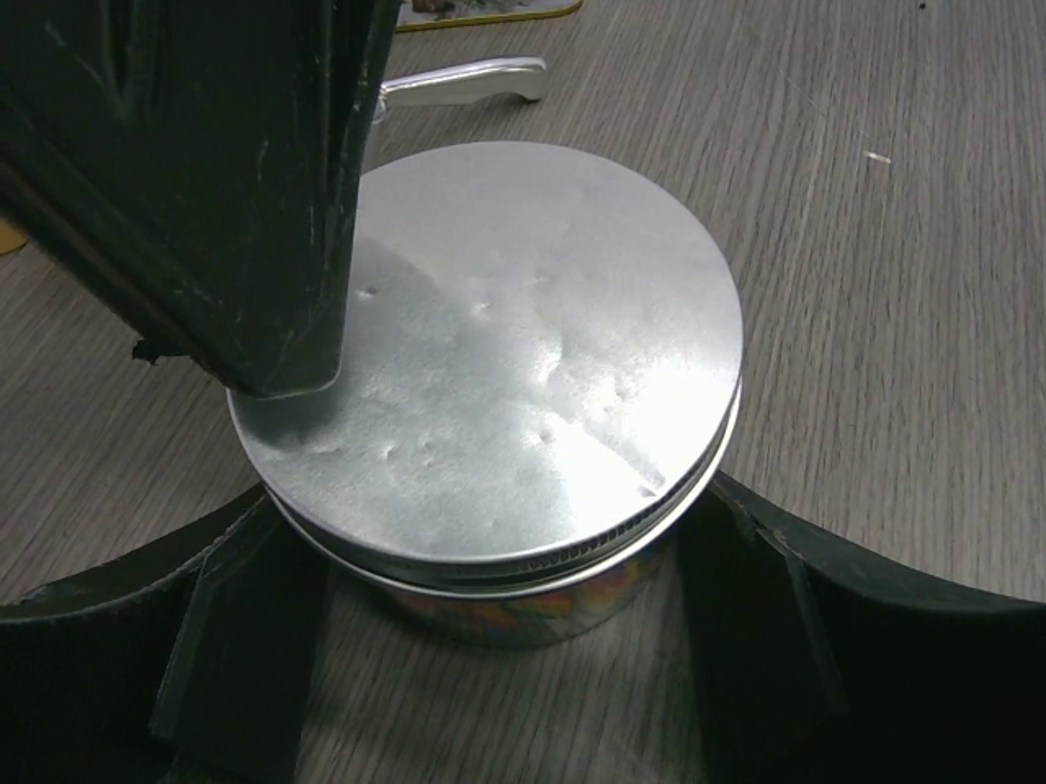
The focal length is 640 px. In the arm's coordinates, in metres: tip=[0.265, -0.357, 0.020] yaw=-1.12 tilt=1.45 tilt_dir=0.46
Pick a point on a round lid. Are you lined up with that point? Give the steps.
Round lid: pixel (535, 387)
Spot straight below the gripper: (510, 474)
Offset right in the picture ≈ 0.009 m
Offset up in the picture ≈ -0.014 m, after correcting for the viewing angle (in raw pixels, the point is above the landing spot)
Picture right, in the arm's axes = (cos(yaw), sin(yaw)) = (cos(-1.12), sin(-1.12)) = (0.436, -0.900)
Picture up, in the arm's axes = (-sin(yaw), cos(yaw)) = (0.900, 0.436)
Move = offset right × picture right + offset up × picture up = 0.009 × (0.436, -0.900) + (-0.014) × (0.900, 0.436) = (-0.009, -0.014) m
Target = tip + move = (0.265, -0.357) + (-0.009, -0.014) = (0.256, -0.371) m
Length of the move = √((-0.009)² + (-0.014)²) = 0.017 m
Lined up (within 0.02 m)? 0.017 < 0.02, so yes
